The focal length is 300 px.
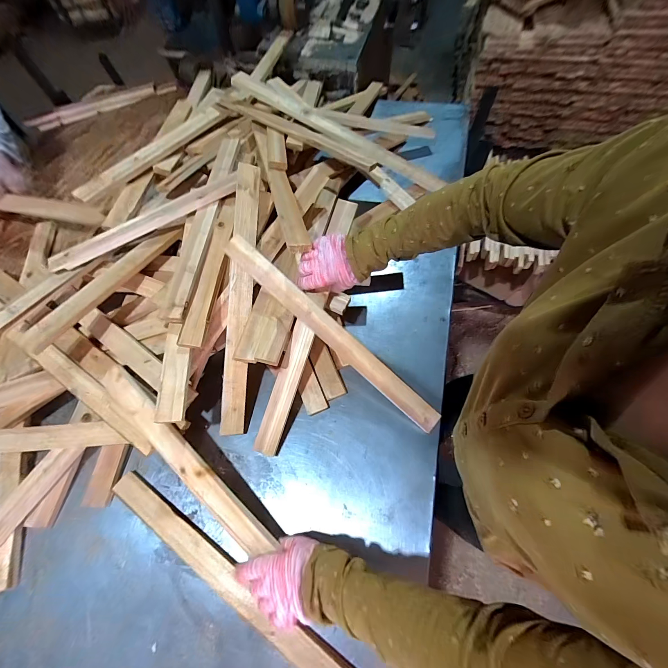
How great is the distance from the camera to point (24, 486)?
0.507 m

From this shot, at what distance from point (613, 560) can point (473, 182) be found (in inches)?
14.69

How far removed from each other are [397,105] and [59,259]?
1048mm

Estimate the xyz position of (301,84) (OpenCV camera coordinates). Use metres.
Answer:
(-0.115, -0.870, 1.062)

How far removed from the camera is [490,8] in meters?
1.305

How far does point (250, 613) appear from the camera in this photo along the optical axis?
43.7cm

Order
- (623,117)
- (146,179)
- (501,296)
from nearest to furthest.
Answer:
(146,179) → (501,296) → (623,117)

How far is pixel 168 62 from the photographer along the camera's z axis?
5.899 ft

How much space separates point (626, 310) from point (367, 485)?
45.3 cm

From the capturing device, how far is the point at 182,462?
0.478 metres

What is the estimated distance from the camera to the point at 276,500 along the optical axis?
1.724 feet

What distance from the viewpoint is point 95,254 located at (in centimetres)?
58.6

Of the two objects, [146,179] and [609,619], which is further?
[146,179]

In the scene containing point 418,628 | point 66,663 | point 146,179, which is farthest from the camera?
point 146,179

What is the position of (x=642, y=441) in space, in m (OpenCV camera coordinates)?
(0.177, 0.062, 0.175)

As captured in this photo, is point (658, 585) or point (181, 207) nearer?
point (658, 585)

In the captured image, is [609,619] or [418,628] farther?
[418,628]

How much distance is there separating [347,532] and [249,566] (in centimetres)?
15.7

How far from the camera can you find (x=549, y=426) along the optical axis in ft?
0.705

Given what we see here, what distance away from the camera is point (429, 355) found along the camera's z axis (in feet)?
1.992

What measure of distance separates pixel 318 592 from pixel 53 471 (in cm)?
48.8

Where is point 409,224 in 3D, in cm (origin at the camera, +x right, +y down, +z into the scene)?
(10.8, -15.6, 43.6)

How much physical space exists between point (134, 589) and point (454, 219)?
0.727 metres
